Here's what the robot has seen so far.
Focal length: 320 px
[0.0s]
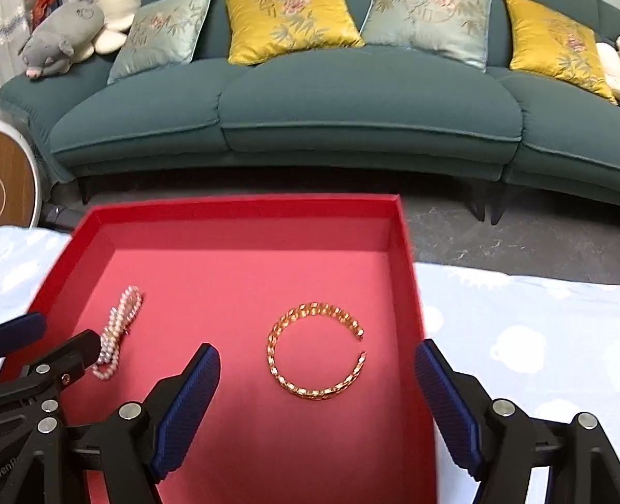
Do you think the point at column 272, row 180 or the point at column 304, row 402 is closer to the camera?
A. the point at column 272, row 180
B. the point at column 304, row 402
B
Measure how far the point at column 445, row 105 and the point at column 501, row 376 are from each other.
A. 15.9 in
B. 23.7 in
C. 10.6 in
B
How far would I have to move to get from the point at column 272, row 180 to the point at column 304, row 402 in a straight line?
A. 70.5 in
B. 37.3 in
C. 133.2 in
B
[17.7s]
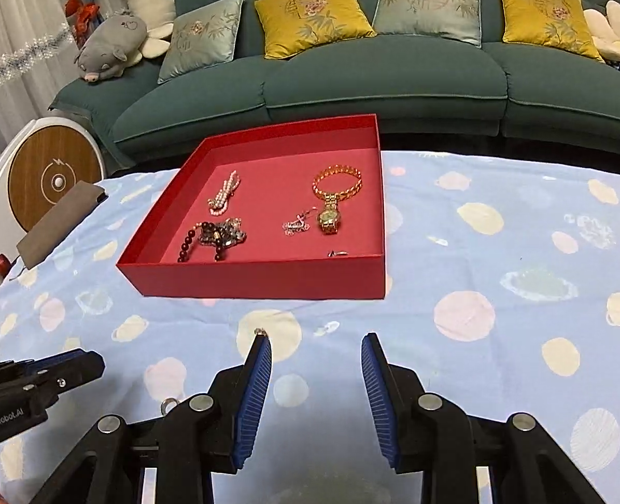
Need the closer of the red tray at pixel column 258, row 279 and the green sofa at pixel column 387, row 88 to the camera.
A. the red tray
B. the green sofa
A
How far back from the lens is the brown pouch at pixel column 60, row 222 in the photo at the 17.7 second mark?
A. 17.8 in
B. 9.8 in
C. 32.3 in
A
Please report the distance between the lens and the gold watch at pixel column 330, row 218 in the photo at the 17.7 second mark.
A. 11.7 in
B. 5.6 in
A
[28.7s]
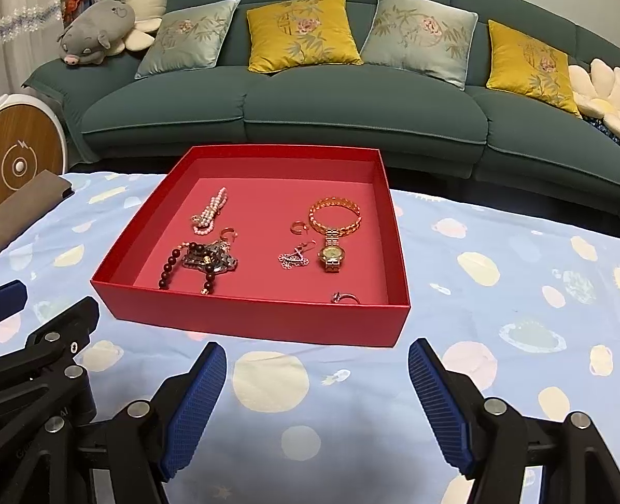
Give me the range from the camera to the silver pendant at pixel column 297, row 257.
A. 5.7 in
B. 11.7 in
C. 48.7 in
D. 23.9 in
B
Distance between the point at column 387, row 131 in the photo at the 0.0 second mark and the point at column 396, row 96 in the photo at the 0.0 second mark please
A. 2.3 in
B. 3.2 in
B
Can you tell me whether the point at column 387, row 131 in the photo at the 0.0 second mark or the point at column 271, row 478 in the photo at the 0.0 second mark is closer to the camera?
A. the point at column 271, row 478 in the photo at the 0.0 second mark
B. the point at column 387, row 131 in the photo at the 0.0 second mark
A
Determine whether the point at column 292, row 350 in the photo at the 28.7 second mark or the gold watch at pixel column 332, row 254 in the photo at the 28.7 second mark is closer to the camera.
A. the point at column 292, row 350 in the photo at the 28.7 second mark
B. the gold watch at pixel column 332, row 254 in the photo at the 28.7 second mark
A
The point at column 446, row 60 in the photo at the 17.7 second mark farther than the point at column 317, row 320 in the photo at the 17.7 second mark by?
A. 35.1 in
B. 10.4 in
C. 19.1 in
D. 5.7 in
C
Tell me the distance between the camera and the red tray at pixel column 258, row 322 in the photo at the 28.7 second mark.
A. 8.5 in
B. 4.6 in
A
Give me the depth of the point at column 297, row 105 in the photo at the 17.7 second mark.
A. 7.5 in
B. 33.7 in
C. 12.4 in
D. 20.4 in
B
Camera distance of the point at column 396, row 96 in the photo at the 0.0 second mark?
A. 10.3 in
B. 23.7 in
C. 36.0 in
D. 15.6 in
B
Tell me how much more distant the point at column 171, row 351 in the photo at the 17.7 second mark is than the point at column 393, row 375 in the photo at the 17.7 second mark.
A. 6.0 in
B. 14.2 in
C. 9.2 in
A
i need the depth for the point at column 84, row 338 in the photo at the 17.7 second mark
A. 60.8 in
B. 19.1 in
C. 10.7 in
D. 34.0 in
C
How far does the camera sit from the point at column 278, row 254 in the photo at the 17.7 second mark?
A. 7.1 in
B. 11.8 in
B
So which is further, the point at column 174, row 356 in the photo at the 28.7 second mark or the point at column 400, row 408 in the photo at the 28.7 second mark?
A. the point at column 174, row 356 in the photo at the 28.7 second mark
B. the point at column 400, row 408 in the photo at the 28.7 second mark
A
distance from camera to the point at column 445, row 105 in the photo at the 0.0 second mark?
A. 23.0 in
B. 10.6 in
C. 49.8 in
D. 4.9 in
A
